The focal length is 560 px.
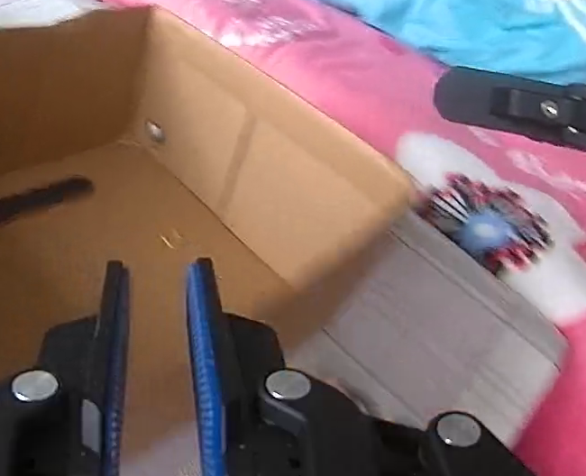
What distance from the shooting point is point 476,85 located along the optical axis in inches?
6.79

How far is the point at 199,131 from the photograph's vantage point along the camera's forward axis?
1.190ft

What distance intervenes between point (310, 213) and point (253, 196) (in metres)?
0.046

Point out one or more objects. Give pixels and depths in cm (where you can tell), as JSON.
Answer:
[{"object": "pink blanket", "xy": [330, 47], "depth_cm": 61.9}, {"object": "open cardboard box", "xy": [293, 137], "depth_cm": 31.6}, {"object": "small gold ring", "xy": [173, 236]}]

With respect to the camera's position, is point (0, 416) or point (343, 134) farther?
point (343, 134)

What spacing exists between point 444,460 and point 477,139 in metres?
0.542

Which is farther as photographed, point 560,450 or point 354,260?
point 560,450

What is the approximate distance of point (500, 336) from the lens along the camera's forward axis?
14.99 inches

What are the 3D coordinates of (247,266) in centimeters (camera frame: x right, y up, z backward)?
(-3.0, -1.9, -36.8)

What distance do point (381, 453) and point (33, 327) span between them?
246 millimetres

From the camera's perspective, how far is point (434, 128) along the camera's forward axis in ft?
1.775

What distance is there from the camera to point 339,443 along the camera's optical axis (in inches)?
2.86

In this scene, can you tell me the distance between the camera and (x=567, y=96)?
158 millimetres

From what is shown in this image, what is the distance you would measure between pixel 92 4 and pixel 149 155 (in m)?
0.268

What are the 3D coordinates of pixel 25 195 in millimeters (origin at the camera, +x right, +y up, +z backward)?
(-171, 25, -326)

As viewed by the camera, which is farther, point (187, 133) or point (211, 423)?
point (187, 133)

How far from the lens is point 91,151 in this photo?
0.378 m

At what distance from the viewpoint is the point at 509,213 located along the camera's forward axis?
0.468 meters
